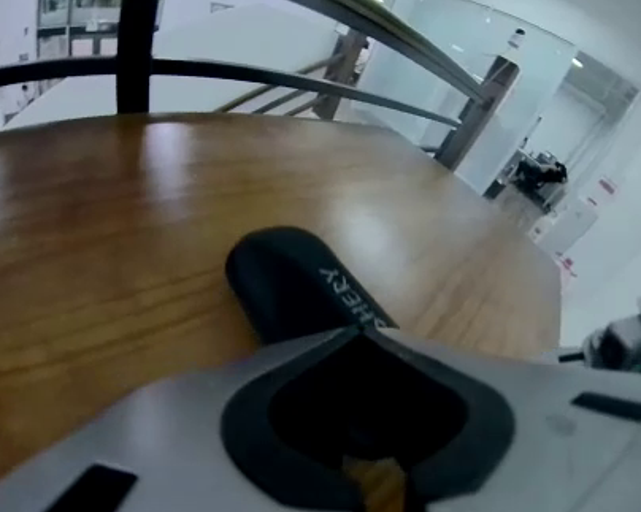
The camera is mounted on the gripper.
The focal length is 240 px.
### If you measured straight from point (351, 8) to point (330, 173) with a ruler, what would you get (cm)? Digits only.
40.1

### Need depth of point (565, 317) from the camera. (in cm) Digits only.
108.1

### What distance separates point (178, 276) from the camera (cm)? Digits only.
16.3

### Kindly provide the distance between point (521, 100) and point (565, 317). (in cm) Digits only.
264.7

